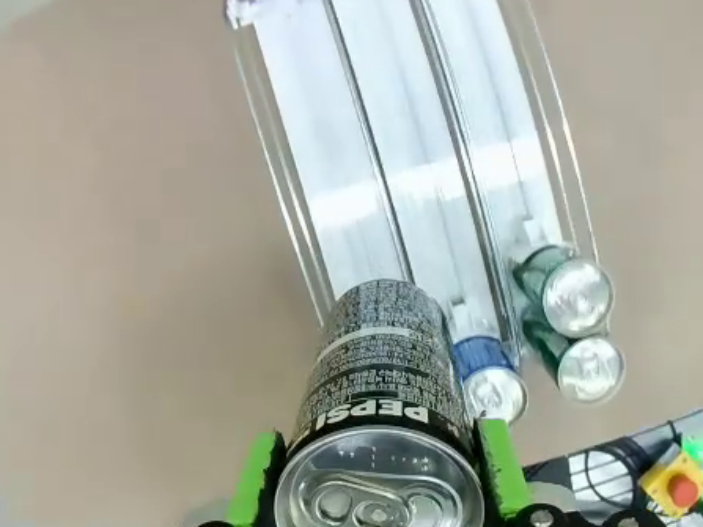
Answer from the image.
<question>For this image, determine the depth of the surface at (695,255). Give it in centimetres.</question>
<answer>Approximately 49.3 centimetres</answer>
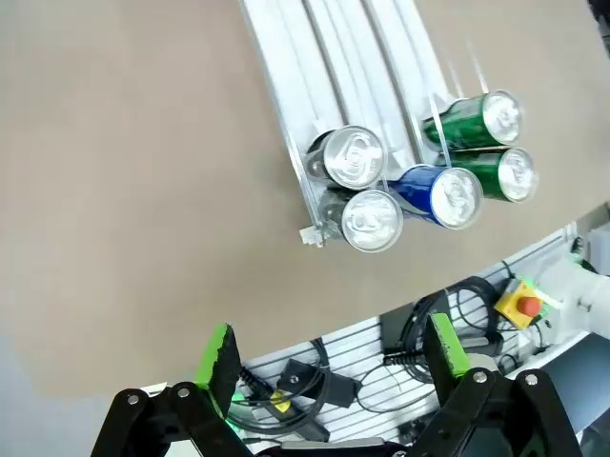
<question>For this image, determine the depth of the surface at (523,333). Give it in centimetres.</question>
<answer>Approximately 65.2 centimetres</answer>
